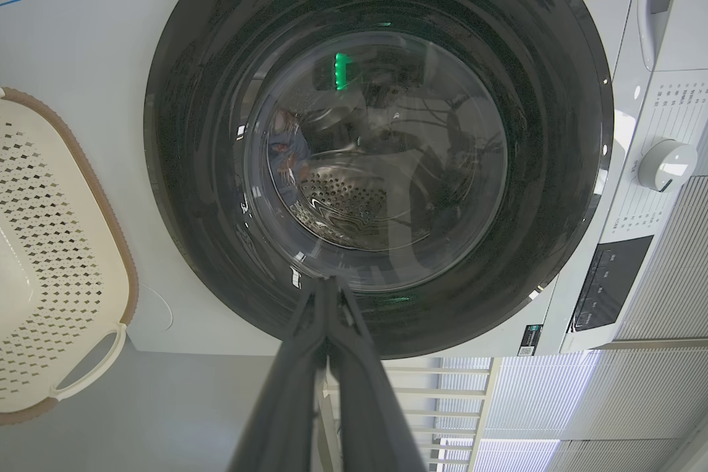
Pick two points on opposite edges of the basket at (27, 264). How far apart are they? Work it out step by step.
True size ≈ 30.2 cm
Endpoints: (27, 94), (27, 419)
Size in pixels = 419 - 94 = 325 px
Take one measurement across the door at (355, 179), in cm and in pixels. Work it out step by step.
True size ≈ 44.5 cm
Endpoints: (150, 179), (598, 179)
Size in pixels = 598 - 150 = 448 px
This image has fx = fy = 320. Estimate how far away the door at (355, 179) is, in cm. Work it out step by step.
Distance from the camera = focal length * true size / size in pixels = 320 * 44.5 / 448 = 31.8 cm
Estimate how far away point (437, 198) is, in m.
0.37
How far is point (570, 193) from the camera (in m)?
0.30
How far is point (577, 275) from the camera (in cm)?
38.2
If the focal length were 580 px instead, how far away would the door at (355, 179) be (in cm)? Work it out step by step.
Distance from the camera = focal length * true size / size in pixels = 580 * 44.5 / 448 = 57.6 cm
